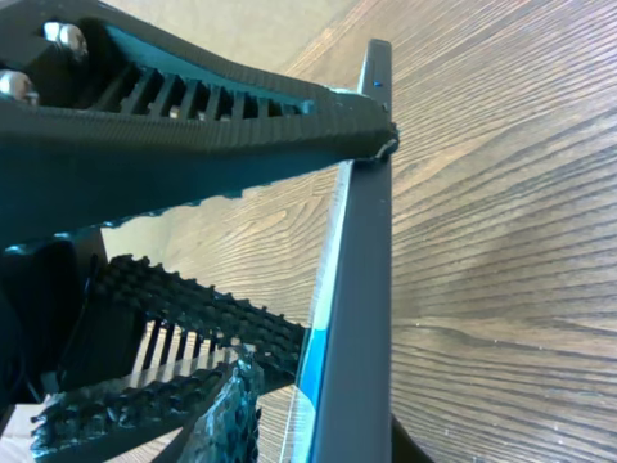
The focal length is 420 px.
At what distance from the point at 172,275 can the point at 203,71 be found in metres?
0.084

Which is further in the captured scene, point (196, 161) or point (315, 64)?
point (315, 64)

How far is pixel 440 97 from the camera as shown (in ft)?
1.060

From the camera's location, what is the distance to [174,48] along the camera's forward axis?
0.275 ft

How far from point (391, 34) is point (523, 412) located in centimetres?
34.7

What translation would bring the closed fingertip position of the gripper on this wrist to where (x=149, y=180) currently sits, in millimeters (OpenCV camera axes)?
(-22, -42, -35)

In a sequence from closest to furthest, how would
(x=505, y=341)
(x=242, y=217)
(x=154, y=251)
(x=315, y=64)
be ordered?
(x=505, y=341), (x=315, y=64), (x=242, y=217), (x=154, y=251)

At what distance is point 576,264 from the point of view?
20.6 cm

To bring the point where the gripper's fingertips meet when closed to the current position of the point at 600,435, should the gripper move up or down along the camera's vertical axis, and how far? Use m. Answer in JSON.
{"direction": "down", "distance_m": 0.052}

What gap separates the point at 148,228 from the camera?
86.5 centimetres

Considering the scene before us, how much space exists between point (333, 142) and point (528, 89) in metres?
0.239

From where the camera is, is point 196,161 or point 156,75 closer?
point 196,161

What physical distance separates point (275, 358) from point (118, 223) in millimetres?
80

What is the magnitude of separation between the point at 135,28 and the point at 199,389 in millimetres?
93

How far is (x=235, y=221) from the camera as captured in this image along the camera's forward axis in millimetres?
592

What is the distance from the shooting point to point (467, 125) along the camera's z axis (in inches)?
11.45

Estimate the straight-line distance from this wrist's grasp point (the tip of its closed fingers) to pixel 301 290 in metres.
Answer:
0.306

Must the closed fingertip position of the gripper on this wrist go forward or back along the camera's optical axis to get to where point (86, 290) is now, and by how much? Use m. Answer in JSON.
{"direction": "forward", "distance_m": 0.037}

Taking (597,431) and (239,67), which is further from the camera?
(597,431)

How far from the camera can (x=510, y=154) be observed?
0.839 ft

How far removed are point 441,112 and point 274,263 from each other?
0.773ft

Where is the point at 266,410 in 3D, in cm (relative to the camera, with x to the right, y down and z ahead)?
(-3.9, 16.6, 38.6)

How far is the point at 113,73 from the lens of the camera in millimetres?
86

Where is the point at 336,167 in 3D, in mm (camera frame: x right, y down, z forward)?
(28, -64, 419)

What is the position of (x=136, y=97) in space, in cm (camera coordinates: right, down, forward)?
(-3.4, -2.6, 8.1)

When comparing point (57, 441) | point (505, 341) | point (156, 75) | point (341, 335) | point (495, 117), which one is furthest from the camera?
point (495, 117)

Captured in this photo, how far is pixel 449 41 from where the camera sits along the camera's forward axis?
333mm
